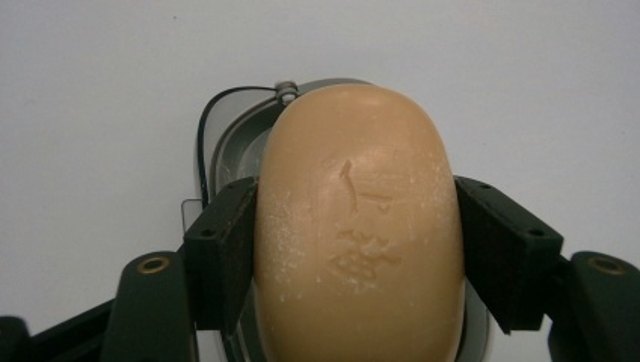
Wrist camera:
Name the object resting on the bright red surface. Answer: The surface is pale grey, not red; a metal container rests on it.
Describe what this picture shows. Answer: A dark two-fingered gripper holds a tan, rounded bar with engraved markings over a grey metal container on a pale surface.
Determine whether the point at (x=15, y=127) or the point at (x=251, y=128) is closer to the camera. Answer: the point at (x=251, y=128)
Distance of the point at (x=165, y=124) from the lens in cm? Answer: roughly 18.3 cm
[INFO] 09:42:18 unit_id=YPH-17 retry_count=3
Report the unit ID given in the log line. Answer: The unit ID is YPH-17.
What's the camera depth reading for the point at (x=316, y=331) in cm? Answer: roughly 7.1 cm
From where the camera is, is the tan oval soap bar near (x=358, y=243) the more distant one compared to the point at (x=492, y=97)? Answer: no
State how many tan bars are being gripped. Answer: One tan bar.
